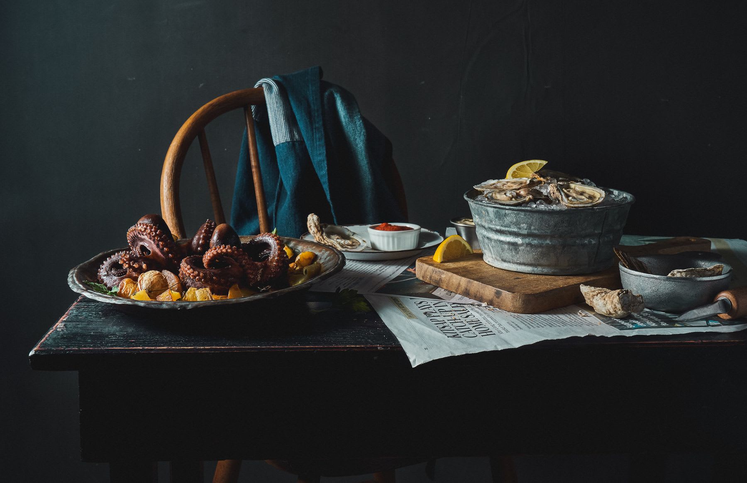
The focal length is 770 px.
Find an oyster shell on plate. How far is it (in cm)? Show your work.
Position in the image: (334, 235)
Opposite edges: (306, 223), (364, 248)
Apparent size = √((364 - 306)² + (248 - 223)²) = 63 px
True size ≈ 10.3 cm
Distance from the camera = focal length × true size / apparent size = 770 × 10.3 / 63 = 125.9 cm
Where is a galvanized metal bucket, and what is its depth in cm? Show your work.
Position in the image: (549, 237)
Opposite edges: (477, 235), (619, 237)
Apparent size = √((619 - 477)² + (237 - 235)²) = 142 px
True size ≈ 19.0 cm
Distance from the camera = focal length × true size / apparent size = 770 × 19.0 / 142 = 103.0 cm
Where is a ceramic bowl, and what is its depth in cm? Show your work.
Position in the image: (675, 286)
Opposite edges: (621, 281), (731, 280)
Apparent size = √((731 - 621)² + (281 - 280)²) = 110 px
True size ≈ 13.3 cm
Distance from the camera = focal length × true size / apparent size = 770 × 13.3 / 110 = 93.1 cm
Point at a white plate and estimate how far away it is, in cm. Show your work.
Position in the image: (384, 254)
Opposite edges: (301, 238), (441, 241)
Apparent size = √((441 - 301)² + (241 - 238)²) = 140 px
True size ≈ 22.9 cm
Distance from the camera = focal length × true size / apparent size = 770 × 22.9 / 140 = 126.0 cm
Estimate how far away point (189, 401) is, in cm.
83.9
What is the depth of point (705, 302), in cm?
92.9
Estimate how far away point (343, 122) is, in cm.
159.7
